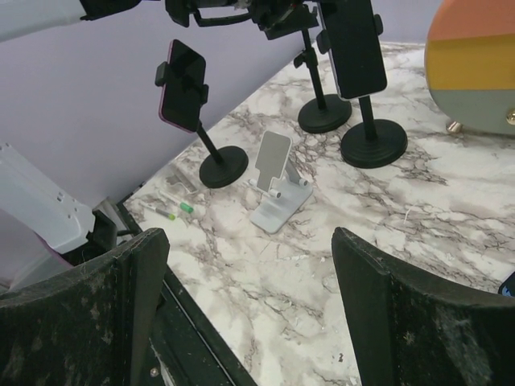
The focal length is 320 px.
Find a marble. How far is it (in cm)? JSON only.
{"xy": [437, 209], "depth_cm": 43.5}
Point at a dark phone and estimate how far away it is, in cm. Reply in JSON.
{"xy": [348, 19], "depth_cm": 40.1}
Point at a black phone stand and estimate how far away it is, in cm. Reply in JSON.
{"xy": [376, 142], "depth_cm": 53.8}
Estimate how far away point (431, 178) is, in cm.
47.0
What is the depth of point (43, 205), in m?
0.406
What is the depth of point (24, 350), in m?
0.060
